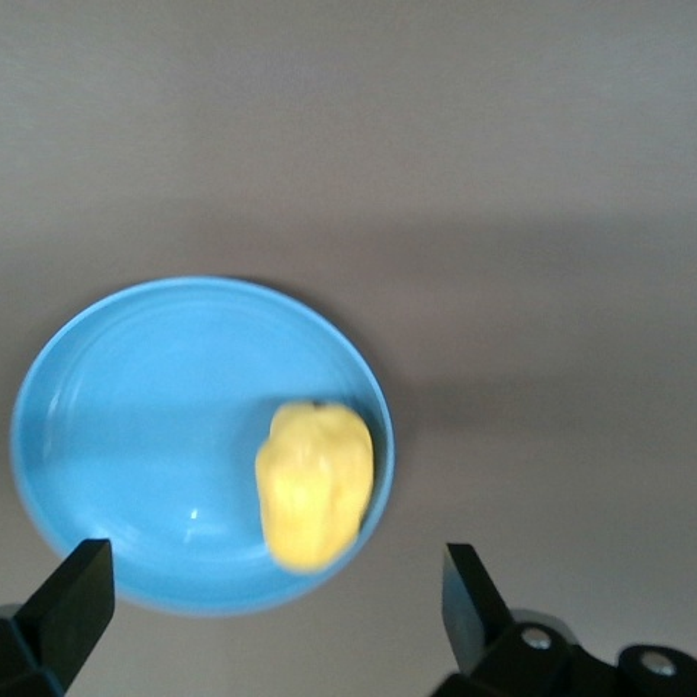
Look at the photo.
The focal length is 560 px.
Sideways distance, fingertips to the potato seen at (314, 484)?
Right by 0.009m.
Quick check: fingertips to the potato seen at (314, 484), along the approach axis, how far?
0.110m.
